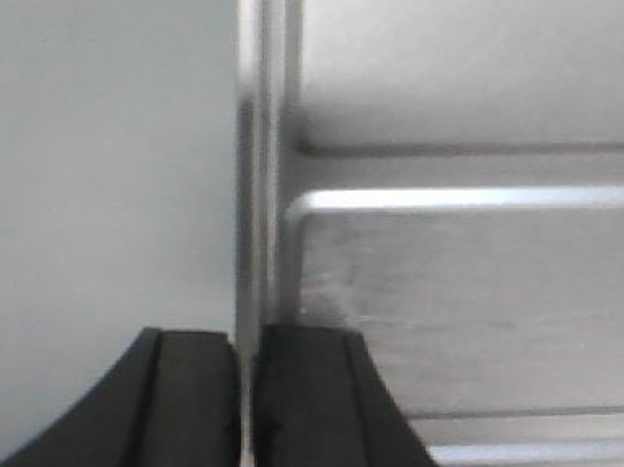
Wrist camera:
(1) Looking at this photo, what's the depth of the silver tray @ (515, 301)? Report lengths in centimetres. Tell me briefly.
Solution: 13.1 cm, roughly.
(2) Which sits closer to the camera, the spot at pixel (246, 438) or the spot at pixel (435, 327), in this frame? Tell me briefly.
Solution: The nearer one is the spot at pixel (246, 438).
(3) Depth reading at the spot at pixel (468, 28)? Report lengths in centimetres. Tell me briefly.
Solution: It's about 11.7 cm away.
(4) Is the spot at pixel (382, 75) in excess of 5.5 cm from the lens?
Solution: yes
(5) Depth reading at the spot at pixel (194, 334)? Report lengths in centimetres. Tell me briefly.
Solution: I'd estimate 11.3 cm.
